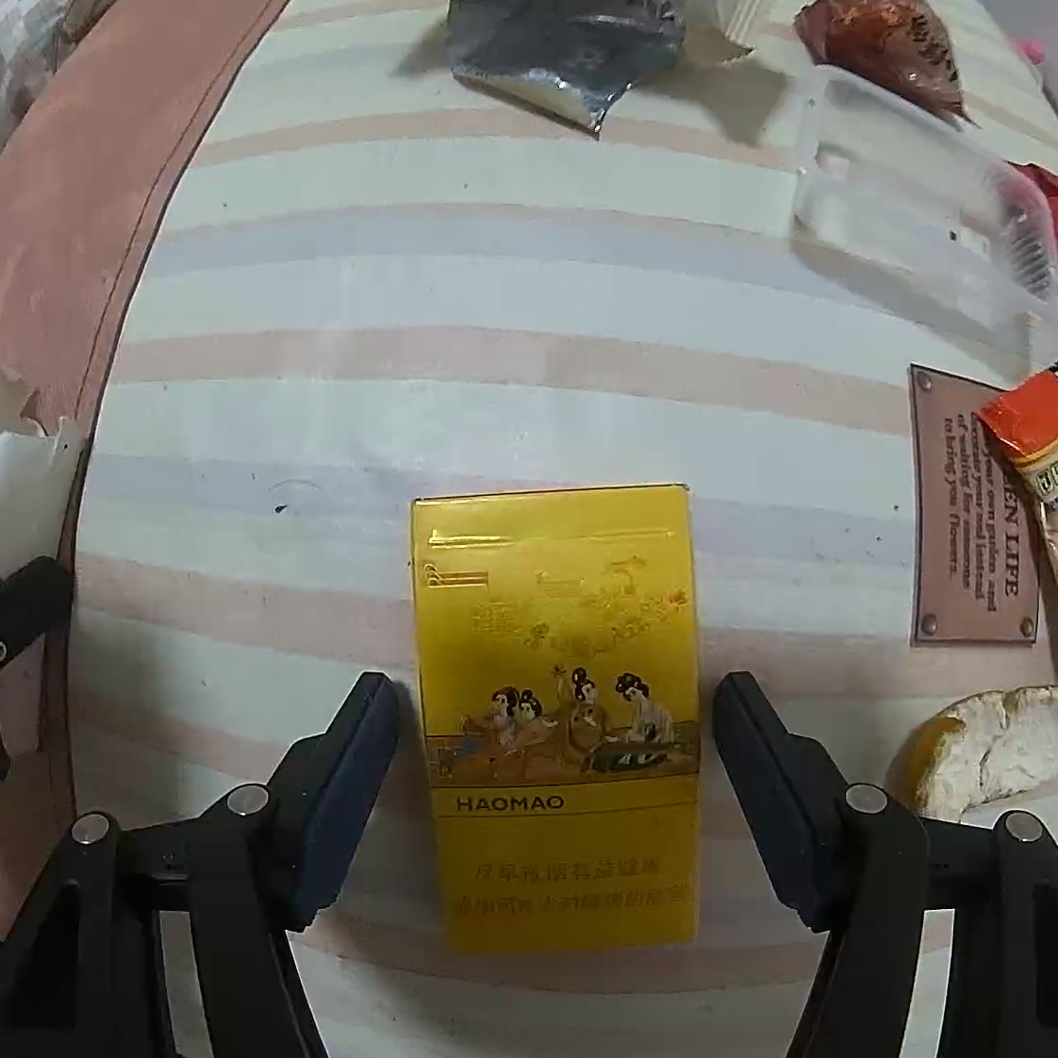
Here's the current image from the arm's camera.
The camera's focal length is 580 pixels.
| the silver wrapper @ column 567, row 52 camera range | 5.4 inches |
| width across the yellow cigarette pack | 2.3 inches |
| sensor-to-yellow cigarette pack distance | 4.7 inches |
